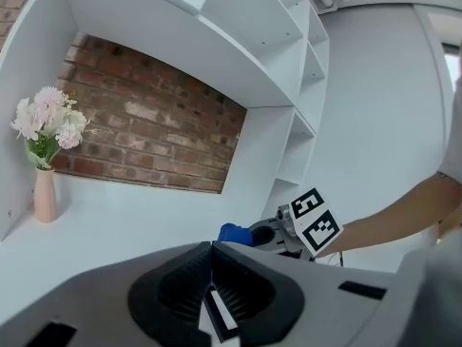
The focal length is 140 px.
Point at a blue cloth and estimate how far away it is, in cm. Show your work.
Location: (231, 233)
Edges: (219, 231), (252, 237)
Apparent size = √((252 - 219)² + (237 - 231)²) = 34 px
Real size ≈ 6.4 cm
Depth = focal length · real size / apparent size = 140 · 6.4 / 34 = 26.4 cm
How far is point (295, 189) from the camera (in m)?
0.66
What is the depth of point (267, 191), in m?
0.49
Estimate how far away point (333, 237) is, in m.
0.17
